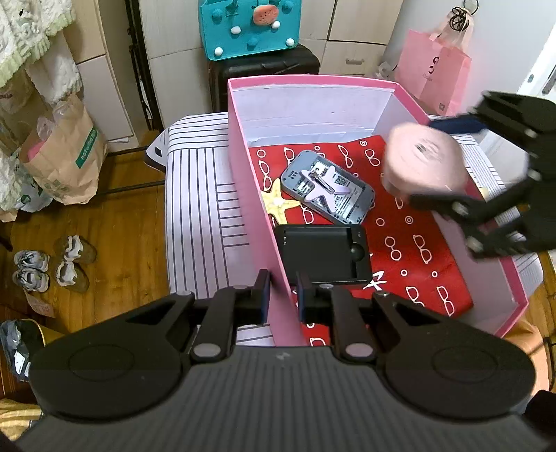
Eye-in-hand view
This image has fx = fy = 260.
nearest to cam (the spot at 392,345|the spot at 166,183):
spot at 392,345
yellow starfish visible:
yes
distance camera to the black suitcase at 267,69 (centimeters):
71.7
